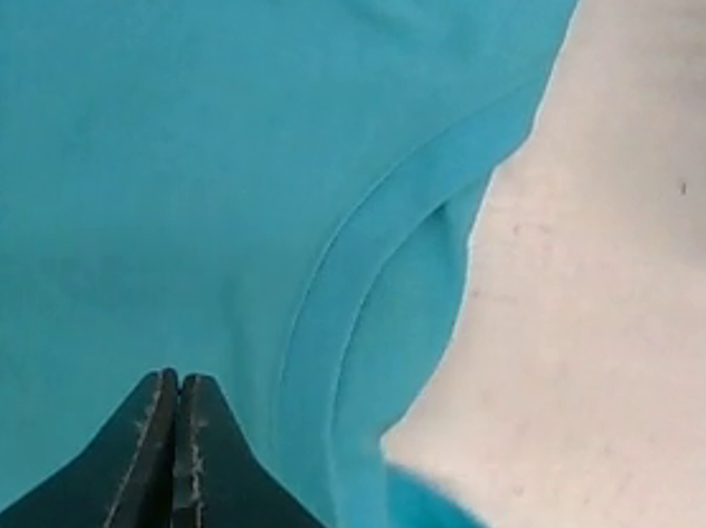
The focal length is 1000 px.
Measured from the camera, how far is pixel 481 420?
300 mm

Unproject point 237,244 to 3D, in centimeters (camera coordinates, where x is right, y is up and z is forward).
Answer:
(-3.3, 0.5, 27.9)

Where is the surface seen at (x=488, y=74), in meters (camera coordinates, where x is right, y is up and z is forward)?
(0.038, 0.054, 0.292)

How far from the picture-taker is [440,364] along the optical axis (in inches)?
11.69

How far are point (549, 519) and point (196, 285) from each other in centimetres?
12.7

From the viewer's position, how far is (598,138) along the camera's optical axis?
0.304 meters

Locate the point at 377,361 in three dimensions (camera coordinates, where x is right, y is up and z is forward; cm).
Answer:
(0.6, -2.8, 28.6)

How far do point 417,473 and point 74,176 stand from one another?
5.17 inches

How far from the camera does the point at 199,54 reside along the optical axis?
0.904ft

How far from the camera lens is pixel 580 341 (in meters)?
0.305

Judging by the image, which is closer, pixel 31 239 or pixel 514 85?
pixel 31 239

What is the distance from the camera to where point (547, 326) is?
0.993ft

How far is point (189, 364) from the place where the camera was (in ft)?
0.911

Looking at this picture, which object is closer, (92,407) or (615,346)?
(92,407)

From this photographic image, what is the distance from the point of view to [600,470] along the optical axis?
0.308 meters

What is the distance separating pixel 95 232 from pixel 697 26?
0.186 meters

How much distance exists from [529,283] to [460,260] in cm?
2.6

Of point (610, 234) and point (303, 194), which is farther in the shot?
point (610, 234)

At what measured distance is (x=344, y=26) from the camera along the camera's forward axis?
0.284 metres

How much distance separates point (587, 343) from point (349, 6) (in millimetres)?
121

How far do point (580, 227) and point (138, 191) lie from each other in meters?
0.130
